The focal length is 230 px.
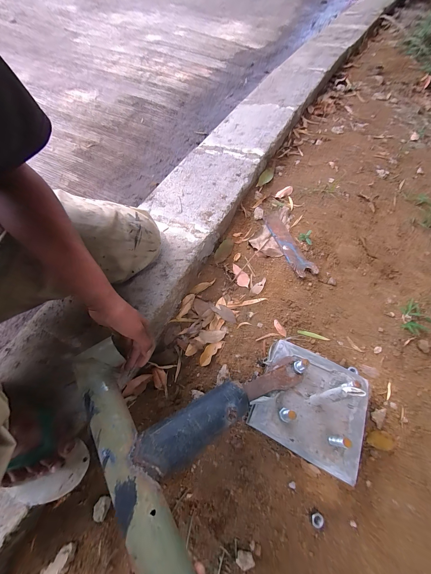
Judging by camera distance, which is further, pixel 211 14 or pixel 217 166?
pixel 211 14

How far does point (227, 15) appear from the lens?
1.70 metres

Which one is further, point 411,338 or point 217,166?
point 217,166

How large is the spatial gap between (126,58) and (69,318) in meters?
1.57

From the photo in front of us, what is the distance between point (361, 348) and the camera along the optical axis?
586 millimetres

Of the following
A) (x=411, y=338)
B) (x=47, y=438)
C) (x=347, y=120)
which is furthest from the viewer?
(x=347, y=120)

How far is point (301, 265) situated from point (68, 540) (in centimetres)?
76.0

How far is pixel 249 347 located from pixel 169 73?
146.3 centimetres

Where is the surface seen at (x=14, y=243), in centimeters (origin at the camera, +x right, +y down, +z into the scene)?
(-31.7, -6.9, 35.8)

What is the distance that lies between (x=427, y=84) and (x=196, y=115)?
4.145 ft

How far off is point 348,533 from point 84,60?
212.9 cm

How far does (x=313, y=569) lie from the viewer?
40.9 cm

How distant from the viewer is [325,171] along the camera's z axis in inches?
33.51

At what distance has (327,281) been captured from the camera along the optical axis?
65.4 centimetres

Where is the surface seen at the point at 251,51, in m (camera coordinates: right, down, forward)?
(0.218, -1.442, 1.395)

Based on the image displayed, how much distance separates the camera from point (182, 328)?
2.033ft

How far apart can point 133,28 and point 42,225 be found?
198.2 centimetres

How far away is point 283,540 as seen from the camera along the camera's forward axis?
420mm

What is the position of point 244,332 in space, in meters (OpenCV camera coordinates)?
(0.078, 0.121, 0.605)

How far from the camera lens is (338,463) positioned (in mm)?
414

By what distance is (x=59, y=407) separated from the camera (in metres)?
0.42

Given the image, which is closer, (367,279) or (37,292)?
(37,292)

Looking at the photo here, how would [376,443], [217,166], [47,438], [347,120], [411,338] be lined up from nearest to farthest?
[47,438], [376,443], [411,338], [217,166], [347,120]
